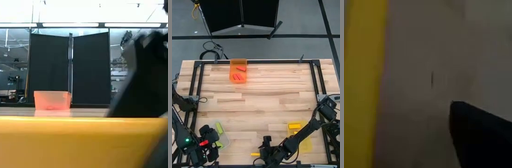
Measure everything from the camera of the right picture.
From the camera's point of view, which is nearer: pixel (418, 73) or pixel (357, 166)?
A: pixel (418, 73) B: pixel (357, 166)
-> B: pixel (357, 166)
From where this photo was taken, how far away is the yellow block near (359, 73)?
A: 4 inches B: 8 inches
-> A: 4 inches
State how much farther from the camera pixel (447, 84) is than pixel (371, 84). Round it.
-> 1 inch
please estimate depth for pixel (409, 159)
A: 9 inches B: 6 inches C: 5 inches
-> C: 5 inches
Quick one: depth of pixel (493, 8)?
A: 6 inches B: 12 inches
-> A: 6 inches
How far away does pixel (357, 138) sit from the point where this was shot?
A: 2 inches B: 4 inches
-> B: 4 inches
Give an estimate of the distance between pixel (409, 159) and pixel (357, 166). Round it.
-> 1 inch
